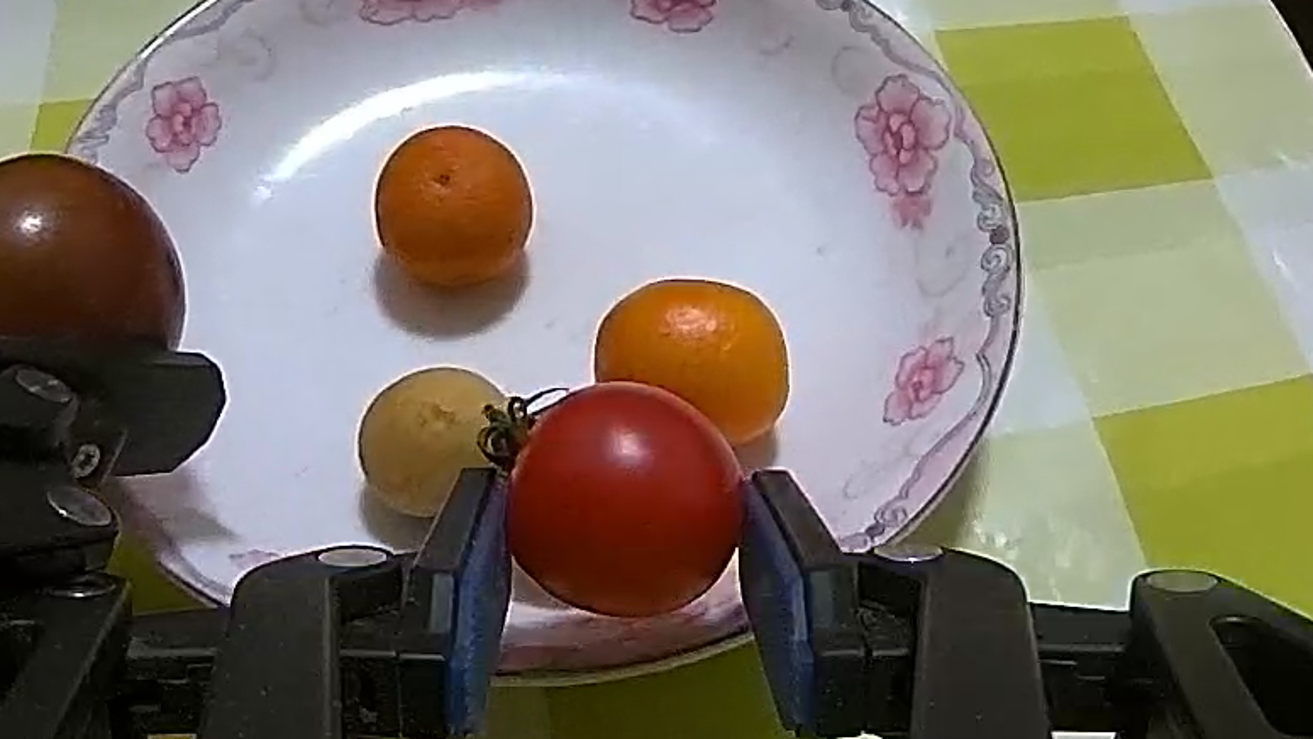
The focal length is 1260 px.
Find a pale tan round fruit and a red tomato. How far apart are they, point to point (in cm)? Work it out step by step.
Pale tan round fruit: pixel (421, 436), depth ≈ 19.9 cm
Red tomato: pixel (627, 512), depth ≈ 13.6 cm
Offset across the image ≈ 3.4 cm
Depth offset = 19.9 - 13.6 = 6.3 cm
Total distance = √(offset across the image² + depth offset²) = √(3.4² + 6.3²) = 7.2 cm
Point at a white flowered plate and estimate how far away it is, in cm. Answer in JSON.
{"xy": [703, 107], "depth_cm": 27.7}
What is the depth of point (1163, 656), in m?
0.078
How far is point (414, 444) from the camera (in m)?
0.200
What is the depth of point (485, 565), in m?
0.119
